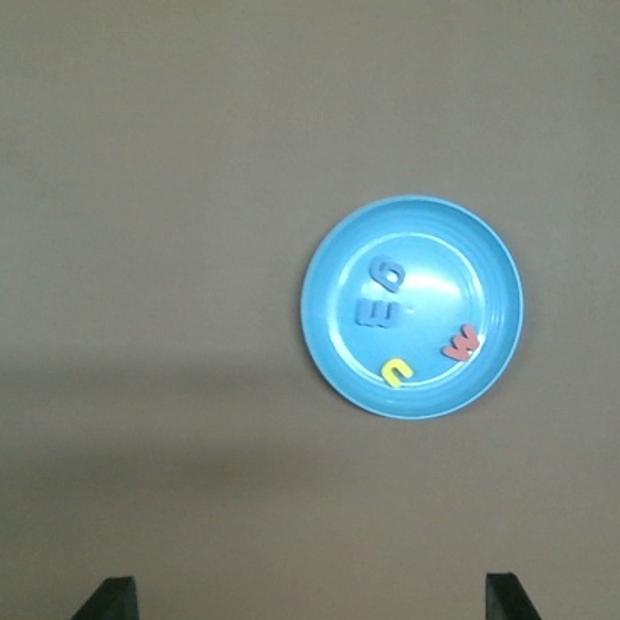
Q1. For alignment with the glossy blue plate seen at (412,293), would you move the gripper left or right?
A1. right

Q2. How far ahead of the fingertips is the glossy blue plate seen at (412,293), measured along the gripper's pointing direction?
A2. 0.387 m

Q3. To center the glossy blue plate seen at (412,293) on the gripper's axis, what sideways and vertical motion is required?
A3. right 0.069 m and up 0.084 m

